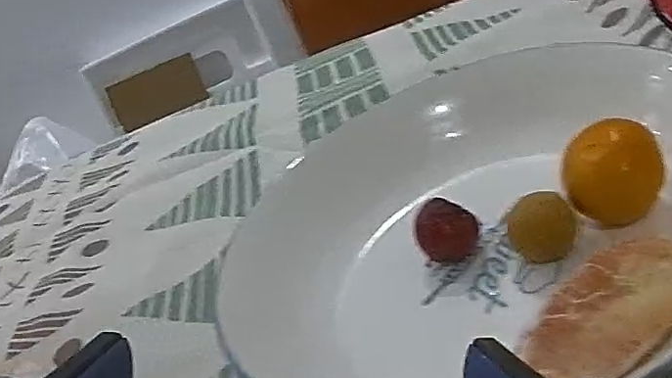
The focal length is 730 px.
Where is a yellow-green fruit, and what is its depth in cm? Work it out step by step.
Pixel: (542, 221)
Opposite edges: (517, 252), (567, 202)
Span in the image = √((567 − 517)² + (252 − 202)²) = 71 px
Actual span ≈ 2.4 cm
Distance = focal length × actual span ÷ span in the image = 730 × 2.4 ÷ 71 = 24.7 cm
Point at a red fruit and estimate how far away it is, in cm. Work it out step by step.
Pixel: (444, 230)
Opposite edges: (415, 217), (477, 248)
Span in the image = √((477 − 415)² + (248 − 217)²) = 69 px
Actual span ≈ 2.5 cm
Distance = focal length × actual span ÷ span in the image = 730 × 2.5 ÷ 69 = 26.4 cm
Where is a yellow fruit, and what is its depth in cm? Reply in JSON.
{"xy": [612, 165], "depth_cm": 23.1}
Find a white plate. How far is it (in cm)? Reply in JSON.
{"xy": [330, 323], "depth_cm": 26.4}
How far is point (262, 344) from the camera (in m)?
0.239
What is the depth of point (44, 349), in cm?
34.7
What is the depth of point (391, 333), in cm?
25.2
